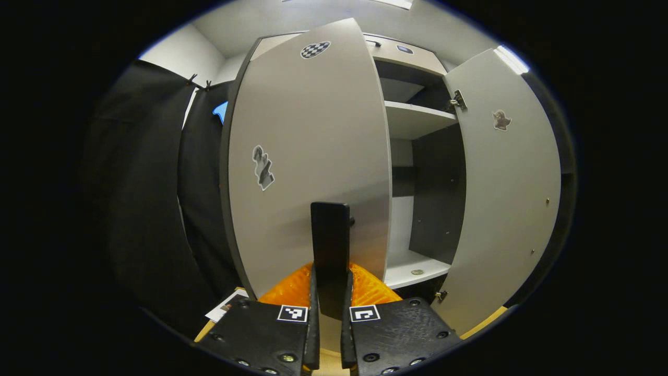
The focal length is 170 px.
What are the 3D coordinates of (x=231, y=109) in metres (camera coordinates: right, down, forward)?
(-0.179, -0.160, 0.223)

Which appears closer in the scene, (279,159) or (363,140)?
(363,140)

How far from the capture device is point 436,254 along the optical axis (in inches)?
15.87

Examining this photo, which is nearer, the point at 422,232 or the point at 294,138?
the point at 294,138

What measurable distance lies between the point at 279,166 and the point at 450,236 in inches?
17.42

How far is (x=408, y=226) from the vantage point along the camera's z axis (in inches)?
22.85

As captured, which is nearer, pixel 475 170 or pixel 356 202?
pixel 356 202

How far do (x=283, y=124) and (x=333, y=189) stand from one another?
12.0 centimetres

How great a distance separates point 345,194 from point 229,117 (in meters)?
0.248

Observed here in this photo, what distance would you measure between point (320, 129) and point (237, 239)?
23.5cm

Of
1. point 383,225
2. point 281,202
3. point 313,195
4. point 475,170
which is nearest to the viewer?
point 383,225

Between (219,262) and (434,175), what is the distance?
1.062 meters

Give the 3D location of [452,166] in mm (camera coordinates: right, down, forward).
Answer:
(302, -67, 339)

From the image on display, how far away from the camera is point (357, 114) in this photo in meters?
0.159

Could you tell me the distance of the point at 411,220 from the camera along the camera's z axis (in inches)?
22.76

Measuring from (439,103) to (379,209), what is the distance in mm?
405

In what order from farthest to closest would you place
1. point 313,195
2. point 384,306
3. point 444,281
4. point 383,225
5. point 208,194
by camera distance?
1. point 208,194
2. point 444,281
3. point 313,195
4. point 383,225
5. point 384,306

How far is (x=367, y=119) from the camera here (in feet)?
0.513

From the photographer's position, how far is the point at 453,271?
0.289 metres

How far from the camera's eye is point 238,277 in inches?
27.32

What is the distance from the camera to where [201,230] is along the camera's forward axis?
63.5 cm

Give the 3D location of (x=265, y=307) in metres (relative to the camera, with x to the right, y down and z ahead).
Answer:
(-0.036, 0.070, 0.062)

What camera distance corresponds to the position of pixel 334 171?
17.1 centimetres
